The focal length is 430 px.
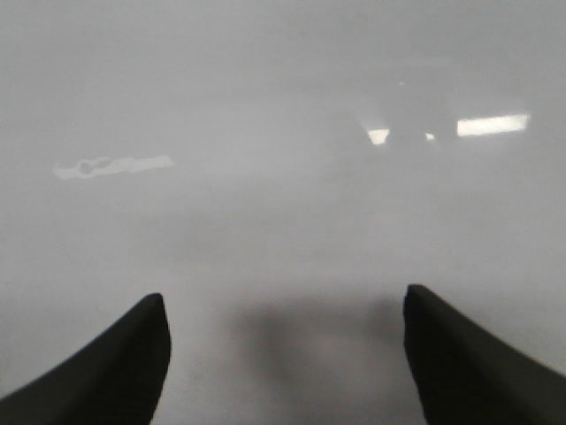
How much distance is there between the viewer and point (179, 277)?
18.8cm

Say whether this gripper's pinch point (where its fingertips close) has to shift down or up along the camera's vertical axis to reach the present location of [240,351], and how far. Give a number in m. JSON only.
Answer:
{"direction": "down", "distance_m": 0.032}

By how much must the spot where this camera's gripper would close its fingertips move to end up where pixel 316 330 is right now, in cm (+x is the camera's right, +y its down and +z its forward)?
(1.1, 1.9, 5.7)

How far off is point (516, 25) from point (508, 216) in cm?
5.8

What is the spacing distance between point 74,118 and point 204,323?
103mm

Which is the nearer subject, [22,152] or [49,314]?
[22,152]

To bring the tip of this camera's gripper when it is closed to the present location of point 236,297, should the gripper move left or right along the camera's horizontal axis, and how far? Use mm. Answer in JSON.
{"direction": "left", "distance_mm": 22}

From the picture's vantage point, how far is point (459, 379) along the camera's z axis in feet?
0.29

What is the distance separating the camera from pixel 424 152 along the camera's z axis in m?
0.14

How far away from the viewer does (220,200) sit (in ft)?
0.56

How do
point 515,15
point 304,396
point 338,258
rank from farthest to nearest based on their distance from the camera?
1. point 304,396
2. point 338,258
3. point 515,15

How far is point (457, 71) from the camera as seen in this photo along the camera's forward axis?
134 millimetres

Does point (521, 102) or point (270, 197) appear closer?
point (521, 102)

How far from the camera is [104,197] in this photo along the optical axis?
18.8cm

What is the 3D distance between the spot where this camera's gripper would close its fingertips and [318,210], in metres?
0.05

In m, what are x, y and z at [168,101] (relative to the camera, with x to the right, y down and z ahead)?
(-0.045, -0.039, 0.167)

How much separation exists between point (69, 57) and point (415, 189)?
0.473 ft

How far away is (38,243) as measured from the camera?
207mm

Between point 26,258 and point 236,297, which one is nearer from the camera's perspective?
point 236,297

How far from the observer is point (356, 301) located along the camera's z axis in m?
0.17

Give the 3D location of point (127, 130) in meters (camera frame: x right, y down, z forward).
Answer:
(-0.064, -0.029, 0.176)

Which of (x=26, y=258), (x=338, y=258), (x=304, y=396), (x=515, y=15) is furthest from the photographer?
(x=26, y=258)

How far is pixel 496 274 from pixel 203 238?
11.0cm

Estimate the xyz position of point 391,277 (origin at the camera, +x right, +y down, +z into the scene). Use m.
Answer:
(0.038, 0.027, 0.158)

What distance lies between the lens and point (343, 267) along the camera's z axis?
163mm

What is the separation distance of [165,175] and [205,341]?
0.247ft

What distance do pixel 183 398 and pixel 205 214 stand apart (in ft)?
0.31
